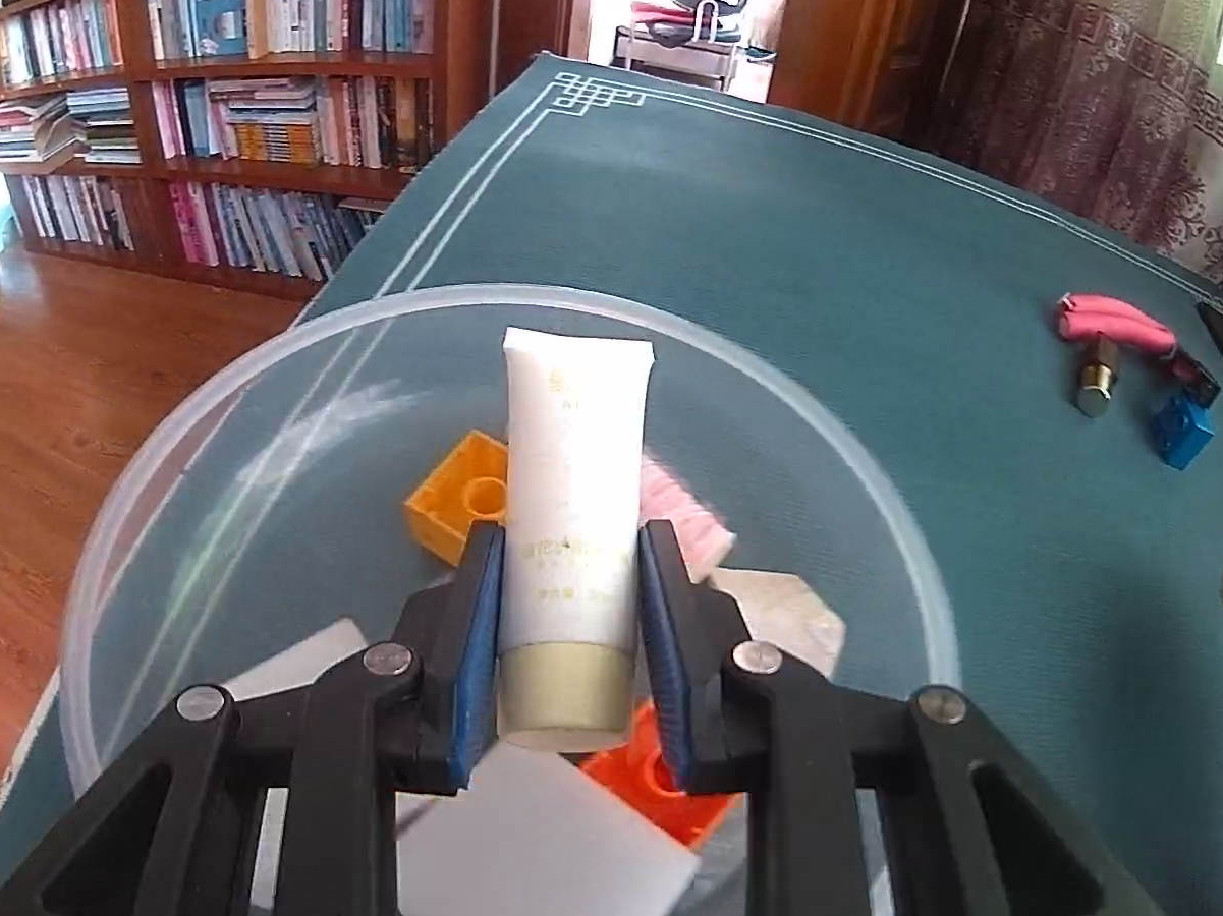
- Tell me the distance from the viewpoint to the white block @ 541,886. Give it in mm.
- 88 millimetres
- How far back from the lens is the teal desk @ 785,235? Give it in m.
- 0.316 metres
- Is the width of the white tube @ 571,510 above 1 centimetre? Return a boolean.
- true
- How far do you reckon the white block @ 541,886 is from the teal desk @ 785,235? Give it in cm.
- 31.1 centimetres
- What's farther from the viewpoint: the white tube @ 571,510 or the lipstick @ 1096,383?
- the lipstick
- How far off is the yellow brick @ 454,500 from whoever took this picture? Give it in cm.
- 16.2 centimetres
